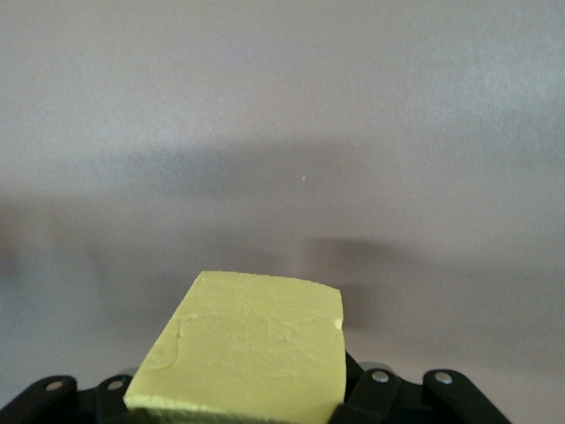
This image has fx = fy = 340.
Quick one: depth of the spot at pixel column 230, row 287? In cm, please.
The depth is 13.0 centimetres.

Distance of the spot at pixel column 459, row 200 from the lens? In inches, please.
That's 7.0 inches.

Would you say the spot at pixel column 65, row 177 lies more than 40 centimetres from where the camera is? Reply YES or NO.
NO.

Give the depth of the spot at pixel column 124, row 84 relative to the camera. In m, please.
Approximately 0.207 metres.

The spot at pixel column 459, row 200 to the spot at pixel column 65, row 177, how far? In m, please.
I get 0.249 metres.

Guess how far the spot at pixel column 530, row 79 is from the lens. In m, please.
Maybe 0.158 metres.

